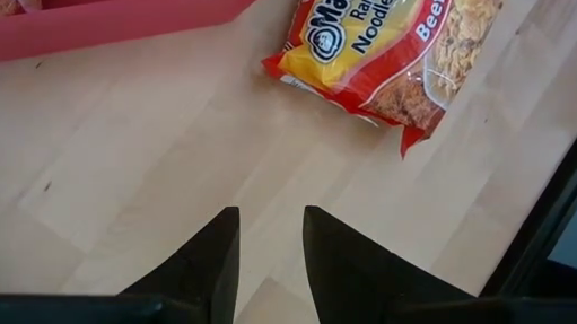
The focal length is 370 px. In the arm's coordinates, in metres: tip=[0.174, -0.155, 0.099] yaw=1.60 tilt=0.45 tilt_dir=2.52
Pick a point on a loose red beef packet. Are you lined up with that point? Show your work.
Loose red beef packet: pixel (405, 34)
Where the gripper would land: (201, 190)
Error right in the picture: about 0.100 m
Error up in the picture: about 0.084 m
Picture right, in the arm's axes = (cos(yaw), sin(yaw)) = (cos(1.60), sin(1.60)) = (-0.029, 1.000)
Picture up, in the arm's axes = (-sin(yaw), cos(yaw)) = (-1.000, -0.029)
Move = error right * picture right + error up * picture up = 0.100 * (-0.029, 1.000) + 0.084 * (-1.000, -0.029) = (-0.087, 0.098) m
New position = tip + move = (0.174, -0.155) + (-0.087, 0.098) = (0.087, -0.057) m
Distance to move = sqrt((-0.087)^2 + 0.098^2) = 0.131 m
Lined up (within 0.02 m)? 0.131 >= 0.02, so no
